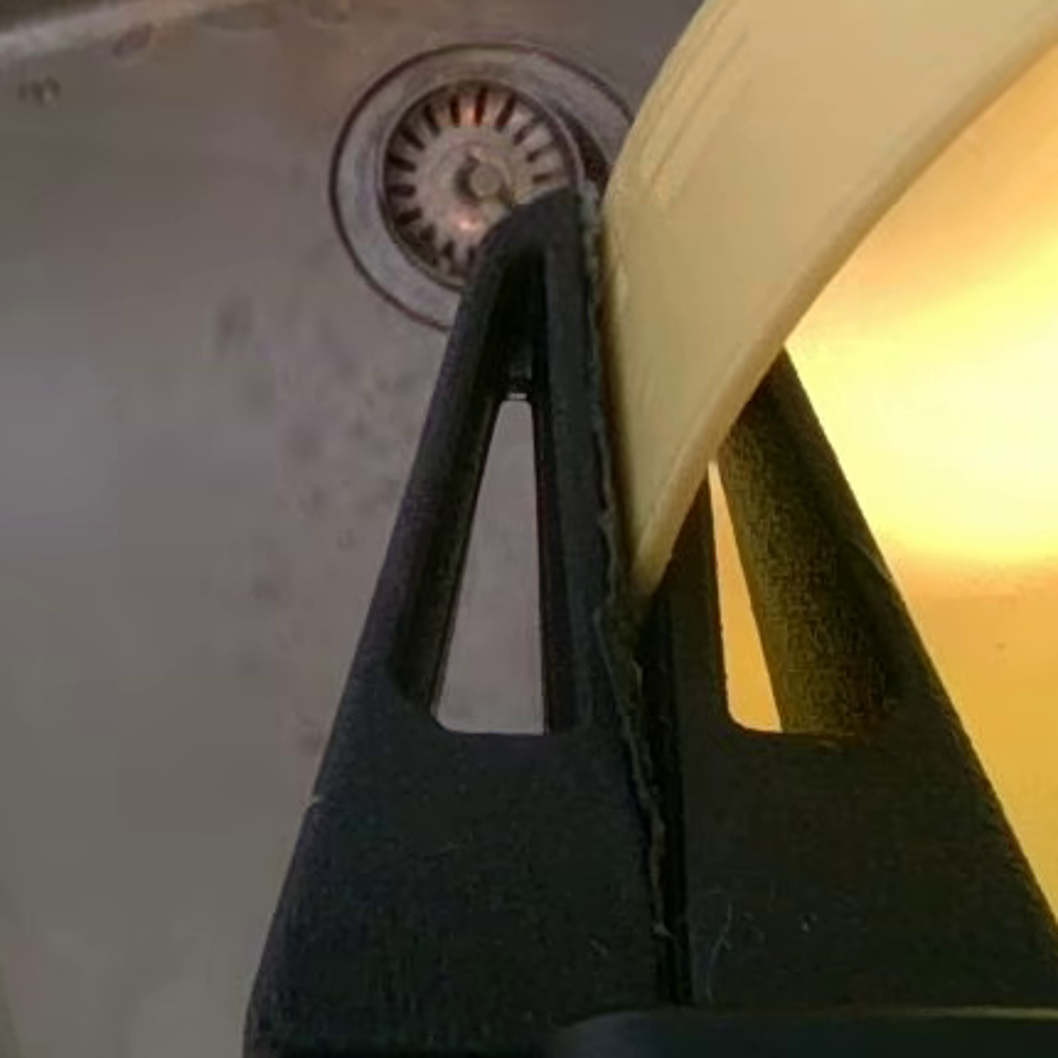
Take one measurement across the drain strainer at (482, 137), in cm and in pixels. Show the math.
Real size ≈ 10.6 cm
Edges: (354, 255), (564, 62)
Apparent size = √((564 - 354)² + (255 - 62)²) = 285 px
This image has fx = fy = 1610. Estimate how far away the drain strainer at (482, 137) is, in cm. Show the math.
Depth = focal length · real size / apparent size = 1610 · 10.6 / 285 = 59.9 cm
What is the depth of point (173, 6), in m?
0.570
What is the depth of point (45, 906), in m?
0.469
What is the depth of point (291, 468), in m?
0.523
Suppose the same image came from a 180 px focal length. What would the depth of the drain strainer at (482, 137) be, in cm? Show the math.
Depth = focal length · real size / apparent size = 180 · 10.6 / 285 = 6.7 cm
